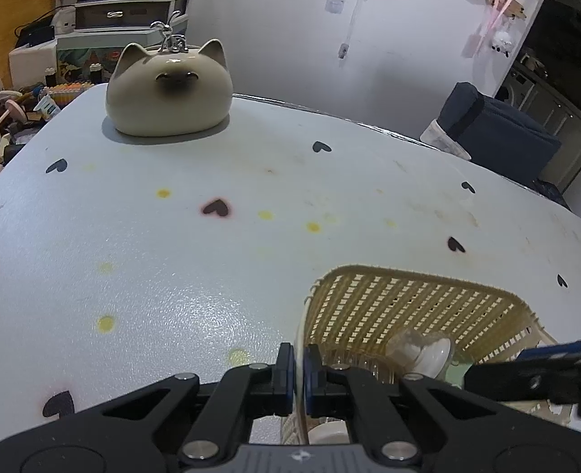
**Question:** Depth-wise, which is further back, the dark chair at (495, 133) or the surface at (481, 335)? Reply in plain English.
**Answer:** It's the dark chair at (495, 133).

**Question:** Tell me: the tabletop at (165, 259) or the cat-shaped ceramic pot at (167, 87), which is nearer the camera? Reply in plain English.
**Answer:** Looks like the tabletop.

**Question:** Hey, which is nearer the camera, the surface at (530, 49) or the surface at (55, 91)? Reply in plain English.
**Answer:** The surface at (55, 91) is nearer.

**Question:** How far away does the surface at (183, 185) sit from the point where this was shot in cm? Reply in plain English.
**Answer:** The surface at (183, 185) sits about 35.4 centimetres away.

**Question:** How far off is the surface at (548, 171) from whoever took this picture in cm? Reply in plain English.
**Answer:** Around 181.8 centimetres.

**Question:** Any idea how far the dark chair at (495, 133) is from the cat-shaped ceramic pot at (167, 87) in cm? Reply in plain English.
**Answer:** Looks like 75.0 centimetres.

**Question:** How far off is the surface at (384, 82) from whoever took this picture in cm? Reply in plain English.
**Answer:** Around 108.2 centimetres.

